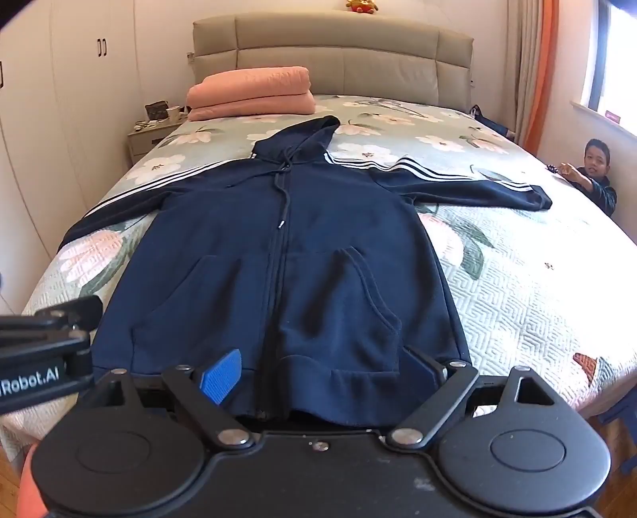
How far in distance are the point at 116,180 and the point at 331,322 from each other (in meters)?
1.847

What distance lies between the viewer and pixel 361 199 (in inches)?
21.82

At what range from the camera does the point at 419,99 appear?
162.0cm

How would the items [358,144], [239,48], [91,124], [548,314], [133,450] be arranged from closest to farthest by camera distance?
[133,450] → [548,314] → [358,144] → [91,124] → [239,48]

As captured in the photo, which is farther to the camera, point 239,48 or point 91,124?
point 239,48

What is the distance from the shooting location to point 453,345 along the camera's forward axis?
30.5cm

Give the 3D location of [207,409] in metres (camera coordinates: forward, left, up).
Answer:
(0.065, 0.028, -0.032)

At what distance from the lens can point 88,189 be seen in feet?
3.890

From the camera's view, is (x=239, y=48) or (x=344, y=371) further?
(x=239, y=48)

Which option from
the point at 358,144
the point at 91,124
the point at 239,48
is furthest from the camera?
the point at 239,48

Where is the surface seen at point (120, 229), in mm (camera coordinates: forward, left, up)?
(491, 402, 100)

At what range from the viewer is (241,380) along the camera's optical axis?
27.0 cm

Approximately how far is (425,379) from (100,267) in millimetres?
525

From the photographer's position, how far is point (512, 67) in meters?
1.478

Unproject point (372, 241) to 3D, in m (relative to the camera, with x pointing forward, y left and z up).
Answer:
(0.456, -0.078, 0.059)

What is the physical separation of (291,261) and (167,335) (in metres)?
0.195

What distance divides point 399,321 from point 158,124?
6.237 ft

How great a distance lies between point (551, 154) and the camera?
1.482 m

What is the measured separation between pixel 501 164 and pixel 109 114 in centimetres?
205.8

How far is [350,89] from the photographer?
1.568 meters

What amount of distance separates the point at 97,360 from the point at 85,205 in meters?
1.441

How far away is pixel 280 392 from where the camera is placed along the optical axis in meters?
0.253

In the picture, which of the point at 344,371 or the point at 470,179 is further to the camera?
the point at 470,179
